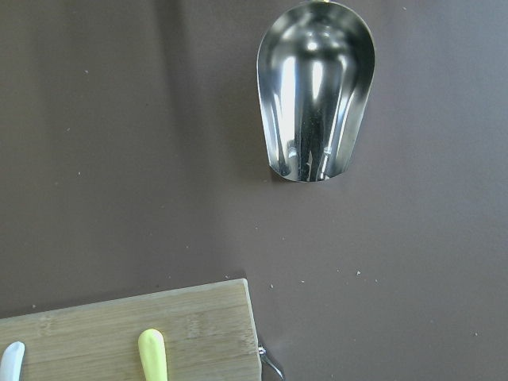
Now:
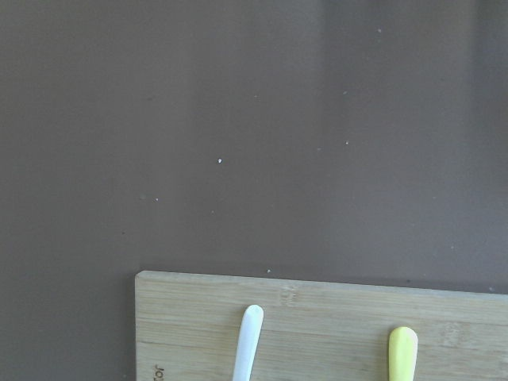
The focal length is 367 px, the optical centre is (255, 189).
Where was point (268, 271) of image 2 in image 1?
[33, 306]
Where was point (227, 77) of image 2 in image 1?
out of view
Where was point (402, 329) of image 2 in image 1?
[146, 332]
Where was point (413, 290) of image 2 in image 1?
[156, 294]
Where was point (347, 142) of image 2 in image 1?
[79, 173]
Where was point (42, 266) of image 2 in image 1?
out of view
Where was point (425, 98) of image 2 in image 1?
[135, 123]
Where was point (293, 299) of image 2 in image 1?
[51, 328]
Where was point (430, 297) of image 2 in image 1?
[168, 296]
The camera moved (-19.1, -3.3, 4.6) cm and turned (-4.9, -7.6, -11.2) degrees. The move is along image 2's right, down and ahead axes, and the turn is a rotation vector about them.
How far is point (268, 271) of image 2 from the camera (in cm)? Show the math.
Match in image 1: (33, 306)
Lens distortion: small
Without the rotation = (33, 306) rotated by (4.9, 7.6, 11.2) degrees = (84, 229)
Disparity in x = 84 - 268 = -184 px
Pixels from centre = 84 - 255 = -171 px
Depth = (focal length * move right - pixels from centre * move ahead) / disparity = (367 * (-19.1) - (-171) * 4.6) / (-184) = (-7009.7 - (-786.6)) / (-184) = -6223.1 / (-184) = 33.8 cm
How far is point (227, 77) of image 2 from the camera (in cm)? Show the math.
Match in image 1: out of view, so can't triangulate
Estimated depth: about 33.1 cm
